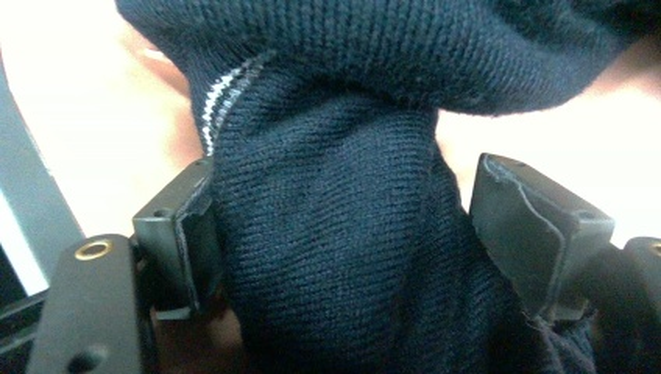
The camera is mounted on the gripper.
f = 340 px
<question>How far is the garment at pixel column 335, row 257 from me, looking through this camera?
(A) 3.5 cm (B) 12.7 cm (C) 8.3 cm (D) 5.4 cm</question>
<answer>(C)</answer>
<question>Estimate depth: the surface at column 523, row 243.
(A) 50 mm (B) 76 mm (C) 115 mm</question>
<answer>(B)</answer>
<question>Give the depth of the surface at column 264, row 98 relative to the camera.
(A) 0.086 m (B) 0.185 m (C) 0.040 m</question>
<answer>(A)</answer>
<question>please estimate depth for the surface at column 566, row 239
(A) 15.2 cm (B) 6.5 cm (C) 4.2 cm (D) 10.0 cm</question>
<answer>(B)</answer>
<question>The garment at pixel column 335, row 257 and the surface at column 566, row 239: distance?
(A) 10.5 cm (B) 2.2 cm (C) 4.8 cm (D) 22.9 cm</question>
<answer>(C)</answer>
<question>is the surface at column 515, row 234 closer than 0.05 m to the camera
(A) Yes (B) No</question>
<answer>(B)</answer>
